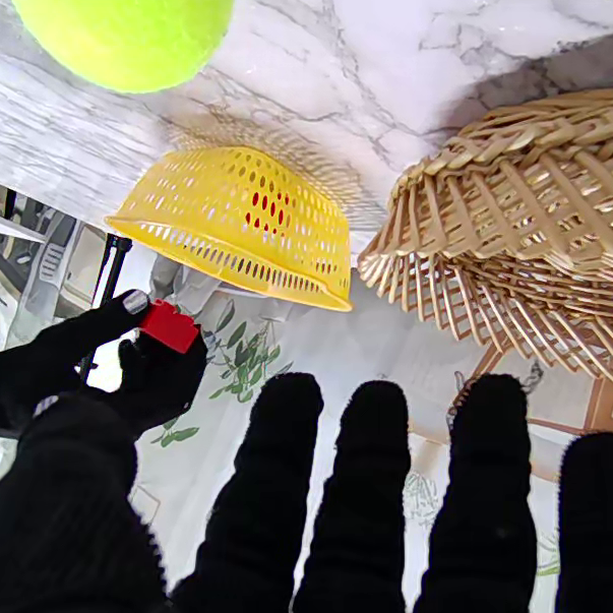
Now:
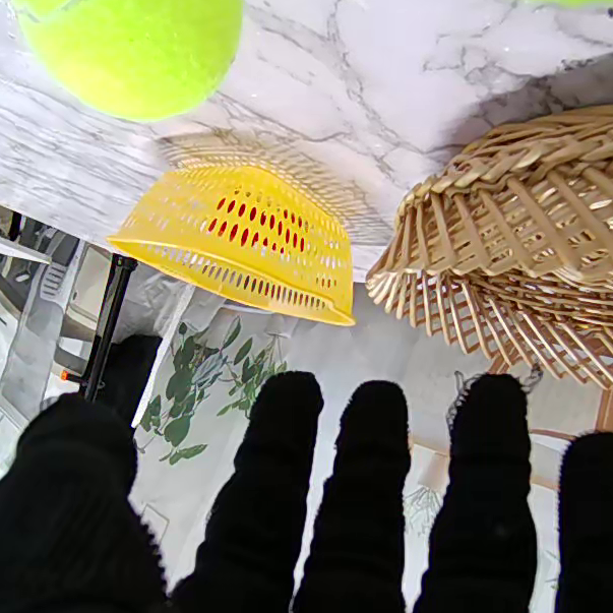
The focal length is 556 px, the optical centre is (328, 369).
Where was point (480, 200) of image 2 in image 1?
[472, 183]
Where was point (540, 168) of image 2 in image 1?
[533, 151]
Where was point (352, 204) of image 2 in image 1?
[348, 187]
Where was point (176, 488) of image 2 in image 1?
[168, 471]
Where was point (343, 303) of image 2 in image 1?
[339, 288]
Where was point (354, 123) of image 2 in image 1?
[349, 103]
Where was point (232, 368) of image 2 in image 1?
[225, 351]
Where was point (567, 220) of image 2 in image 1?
[557, 203]
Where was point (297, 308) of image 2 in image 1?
[292, 292]
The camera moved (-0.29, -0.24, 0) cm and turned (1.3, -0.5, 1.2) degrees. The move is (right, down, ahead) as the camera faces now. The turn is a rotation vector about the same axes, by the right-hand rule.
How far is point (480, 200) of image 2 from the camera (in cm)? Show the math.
Match in image 1: (472, 183)
Lens distortion: small
With the camera's turn undone = (472, 183) rotated by (-1.3, 0.5, -1.2) degrees = (472, 194)
Parallax in x = 472 − 480 = -8 px, too small to triangulate
Estimated depth ≈ 20.4 cm
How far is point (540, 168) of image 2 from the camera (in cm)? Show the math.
Match in image 1: (533, 151)
Lens distortion: small
With the camera's turn undone = (533, 151) rotated by (-1.3, 0.5, -1.2) degrees = (532, 161)
Parallax in x = 532 − 540 = -8 px, too small to triangulate
Estimated depth ≈ 18.4 cm
